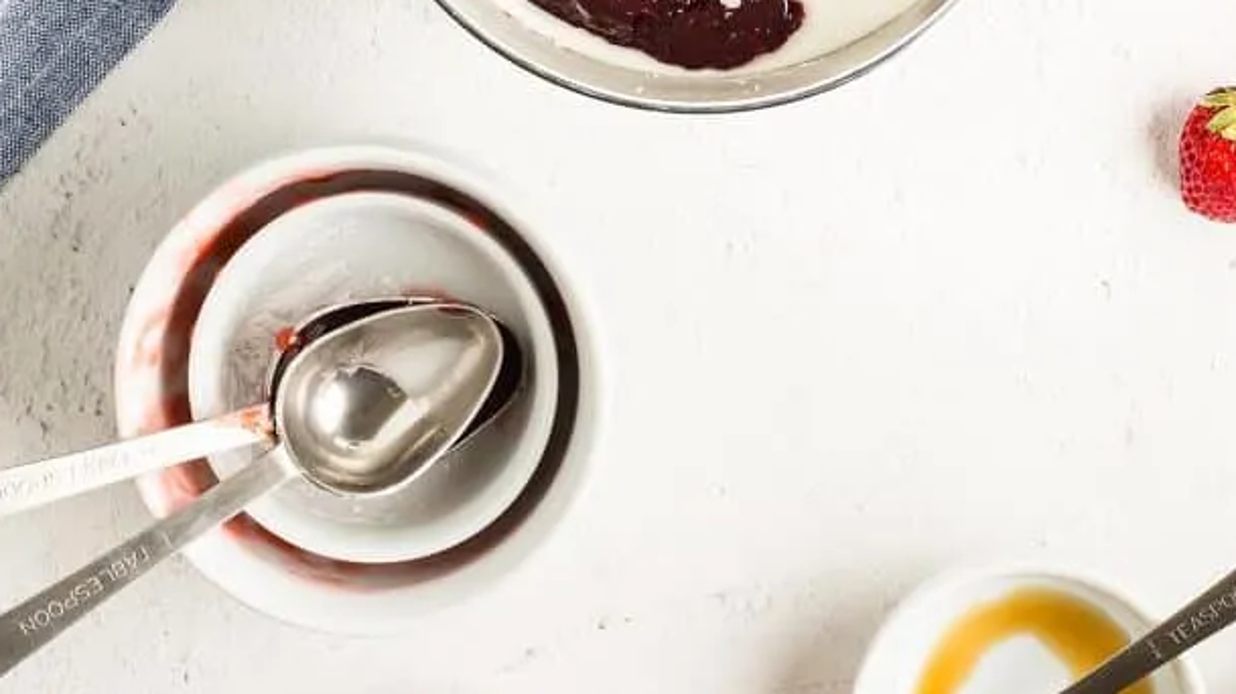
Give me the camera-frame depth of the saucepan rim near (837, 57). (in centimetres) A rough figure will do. Maybe 71 cm.
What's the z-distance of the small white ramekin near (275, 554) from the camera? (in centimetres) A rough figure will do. Close to 72 cm.
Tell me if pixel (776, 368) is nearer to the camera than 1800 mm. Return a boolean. true
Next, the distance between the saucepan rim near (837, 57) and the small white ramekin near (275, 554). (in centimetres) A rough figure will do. About 17 cm, straight-line.
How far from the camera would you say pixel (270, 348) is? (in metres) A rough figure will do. It's about 0.74 m away.
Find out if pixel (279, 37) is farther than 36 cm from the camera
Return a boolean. true
